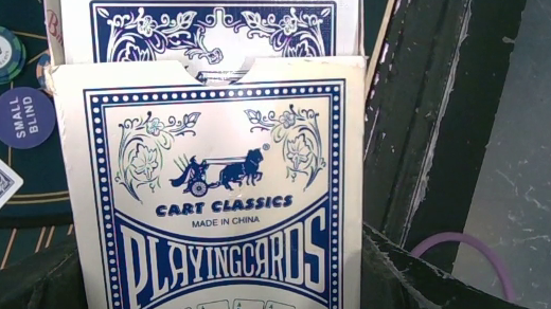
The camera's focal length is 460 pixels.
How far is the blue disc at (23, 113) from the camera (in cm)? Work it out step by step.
Physical span ≈ 4.8 cm
Edge pixels: (23, 87), (23, 149)
Span in the image = 149 - 87 = 62 px
Distance from the camera = focal length · physical span / span in the image = 460 · 4.8 / 62 = 35.6 cm
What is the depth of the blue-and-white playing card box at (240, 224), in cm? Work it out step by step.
Physical span ≈ 6.3 cm
Edge pixels: (74, 224), (361, 224)
Span in the image = 361 - 74 = 287 px
Distance from the camera = focal length · physical span / span in the image = 460 · 6.3 / 287 = 10.1 cm
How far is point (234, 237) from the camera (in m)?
0.10
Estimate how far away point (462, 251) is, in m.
0.38
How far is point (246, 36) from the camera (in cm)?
9.7
